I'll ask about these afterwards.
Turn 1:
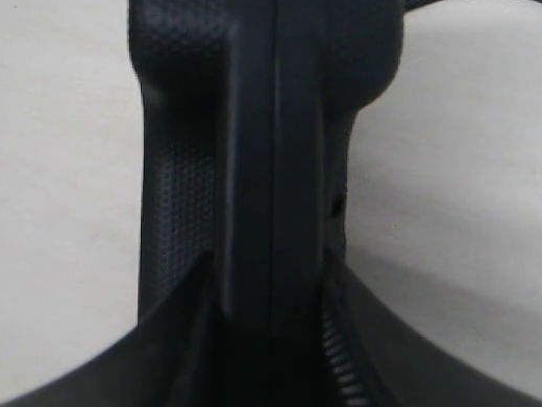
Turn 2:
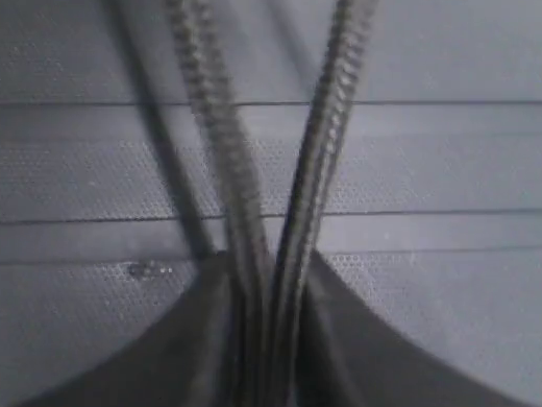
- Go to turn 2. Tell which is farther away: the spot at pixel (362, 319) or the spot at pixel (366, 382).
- The more distant is the spot at pixel (362, 319).
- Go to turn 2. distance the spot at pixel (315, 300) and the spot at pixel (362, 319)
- approx 1.0 cm
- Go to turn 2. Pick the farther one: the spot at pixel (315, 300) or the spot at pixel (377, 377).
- The spot at pixel (315, 300) lies farther out.
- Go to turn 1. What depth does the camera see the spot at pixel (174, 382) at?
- Roughly 6.6 cm.
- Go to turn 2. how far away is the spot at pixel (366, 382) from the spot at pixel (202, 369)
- Around 2.1 cm.
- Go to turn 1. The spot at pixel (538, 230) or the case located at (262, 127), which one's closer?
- The case located at (262, 127) is in front.
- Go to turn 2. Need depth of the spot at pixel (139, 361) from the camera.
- About 7.0 cm from the camera.
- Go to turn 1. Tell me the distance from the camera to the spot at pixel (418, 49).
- The camera is 27.4 cm from the spot at pixel (418, 49).
